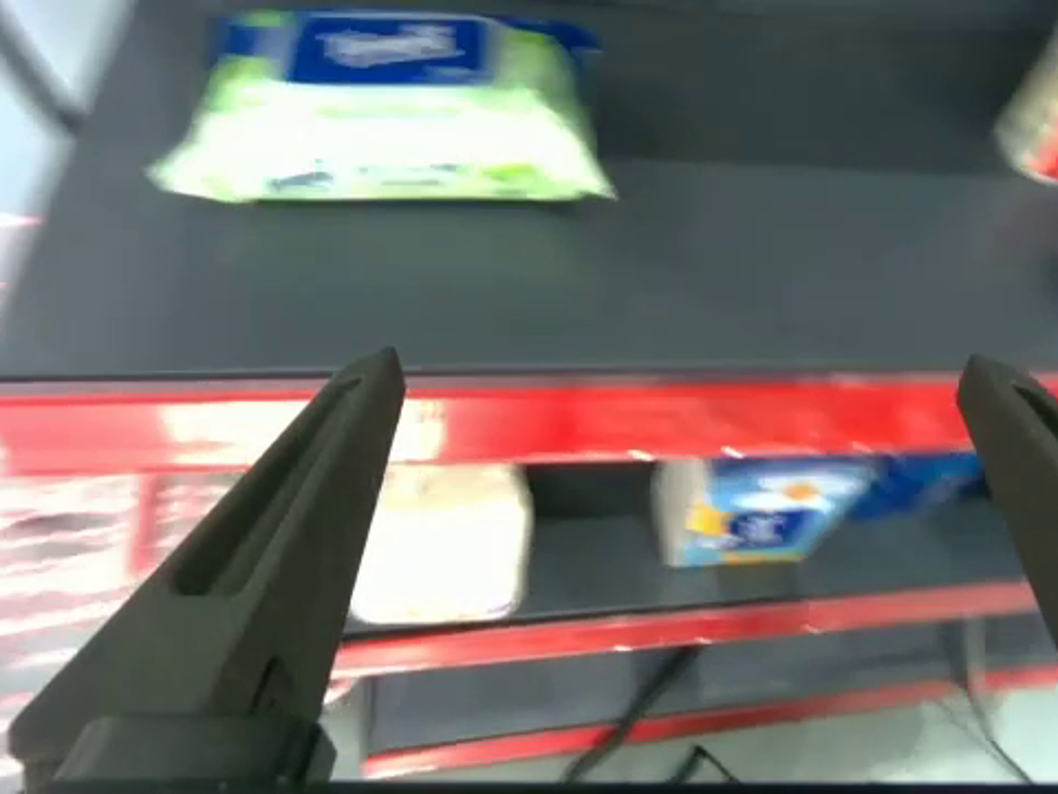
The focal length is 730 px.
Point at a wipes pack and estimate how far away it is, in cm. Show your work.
Position in the image: (380, 109)
Edge pixels: (199, 105), (585, 105)
Span in the image = 585 - 199 = 386 px
Real span ≈ 18.4 cm
Distance from the camera = focal length · real span / span in the image = 730 · 18.4 / 386 = 34.8 cm
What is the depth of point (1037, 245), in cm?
42.2
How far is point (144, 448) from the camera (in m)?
0.317
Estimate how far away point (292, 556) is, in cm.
8.5
